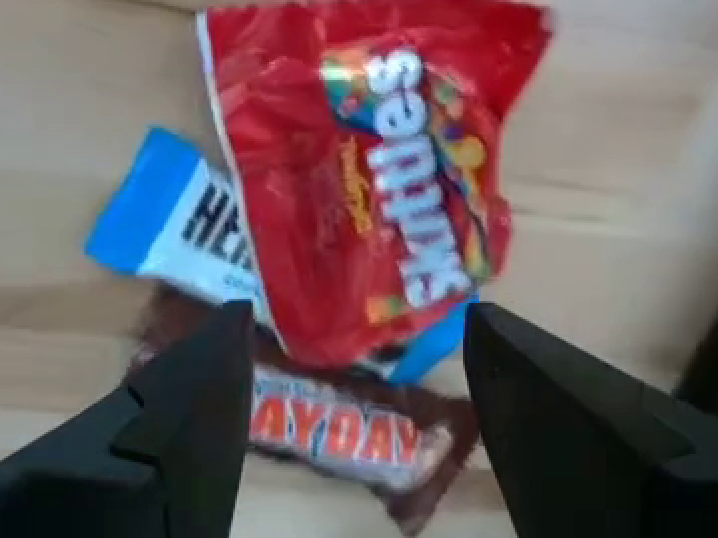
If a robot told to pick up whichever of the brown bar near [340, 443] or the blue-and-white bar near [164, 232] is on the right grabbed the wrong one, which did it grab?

The blue-and-white bar.

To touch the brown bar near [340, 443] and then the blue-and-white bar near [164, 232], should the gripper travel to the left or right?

Left.

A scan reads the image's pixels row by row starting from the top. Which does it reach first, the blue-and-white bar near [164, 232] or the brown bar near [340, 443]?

The blue-and-white bar.

